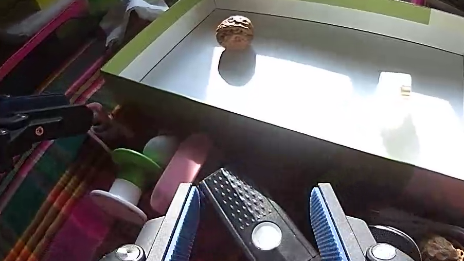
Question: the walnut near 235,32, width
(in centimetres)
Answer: Around 3.0 centimetres across.

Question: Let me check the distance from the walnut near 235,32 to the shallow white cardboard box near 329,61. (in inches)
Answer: The distance is about 2.9 inches.

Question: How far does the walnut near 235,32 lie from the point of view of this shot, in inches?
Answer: I'd say 9.3 inches.

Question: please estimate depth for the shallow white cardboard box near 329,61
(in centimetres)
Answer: Maybe 22.8 centimetres.

